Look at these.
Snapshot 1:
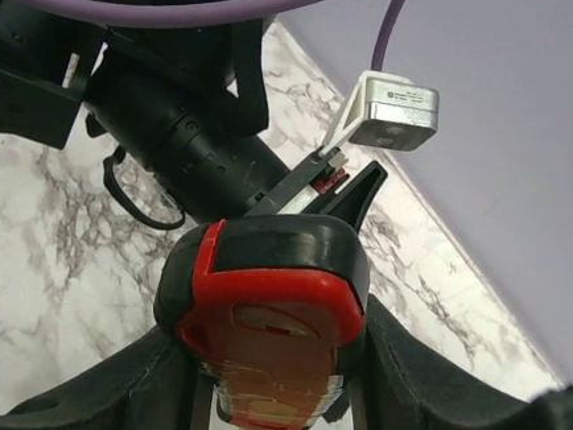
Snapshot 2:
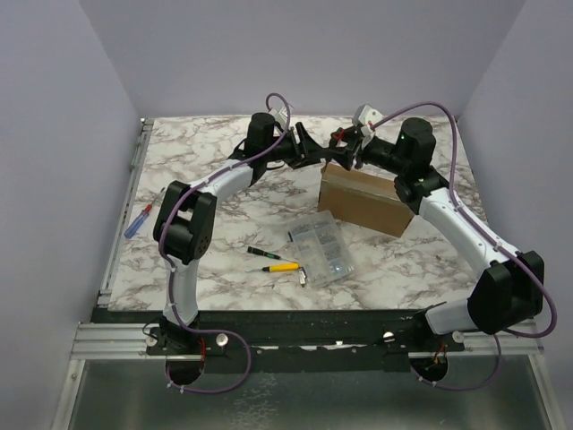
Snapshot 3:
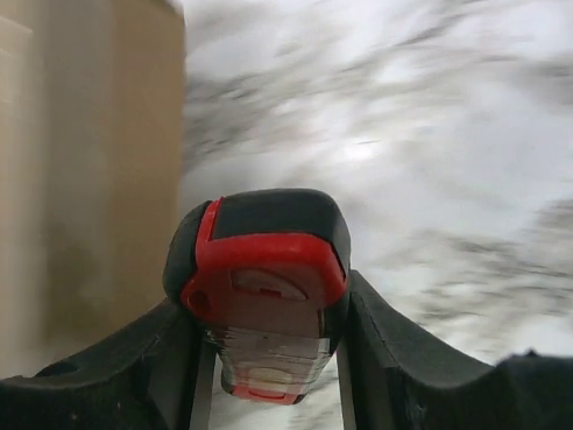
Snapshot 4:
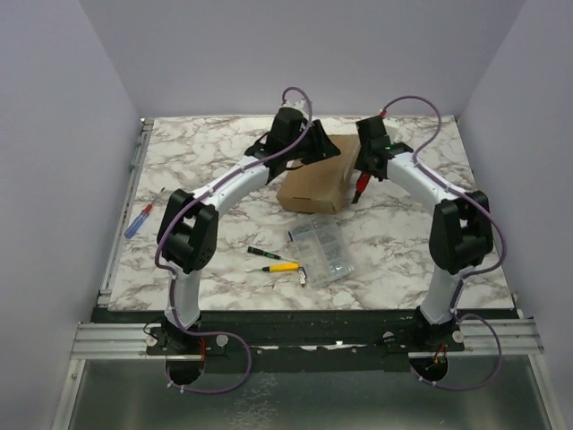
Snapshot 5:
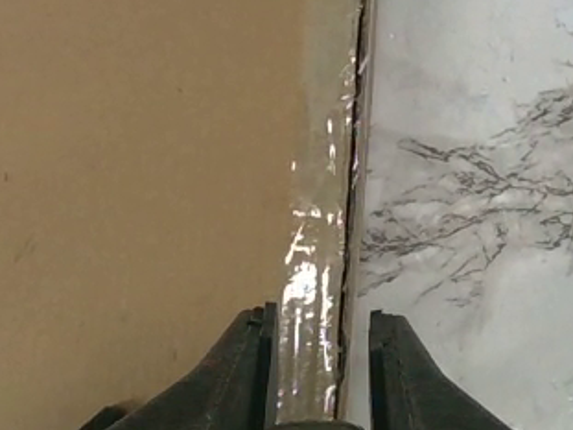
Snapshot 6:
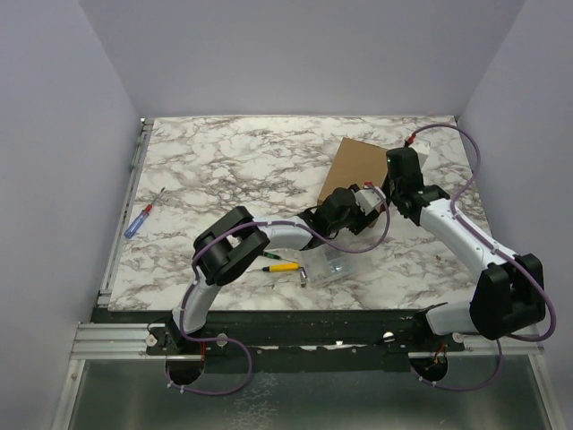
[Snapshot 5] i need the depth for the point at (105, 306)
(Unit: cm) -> approximately 23.5 cm
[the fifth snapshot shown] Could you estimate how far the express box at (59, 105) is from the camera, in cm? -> approximately 24.5 cm
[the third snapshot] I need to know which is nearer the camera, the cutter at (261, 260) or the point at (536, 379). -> the point at (536, 379)
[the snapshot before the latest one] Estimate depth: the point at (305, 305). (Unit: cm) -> approximately 22.6 cm
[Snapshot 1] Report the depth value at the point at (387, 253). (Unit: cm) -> approximately 58.4 cm
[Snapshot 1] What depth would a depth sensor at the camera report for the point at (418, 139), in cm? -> approximately 28.7 cm
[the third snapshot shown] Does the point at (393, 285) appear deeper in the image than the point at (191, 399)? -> yes
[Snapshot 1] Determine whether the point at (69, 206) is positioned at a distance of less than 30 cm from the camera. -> no
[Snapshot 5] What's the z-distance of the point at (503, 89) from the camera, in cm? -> approximately 28.4 cm
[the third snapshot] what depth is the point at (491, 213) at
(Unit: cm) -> approximately 24.4 cm
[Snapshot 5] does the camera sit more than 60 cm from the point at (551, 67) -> no
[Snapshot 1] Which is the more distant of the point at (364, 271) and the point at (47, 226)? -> the point at (47, 226)
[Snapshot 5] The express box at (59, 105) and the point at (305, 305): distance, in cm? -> approximately 10.3 cm
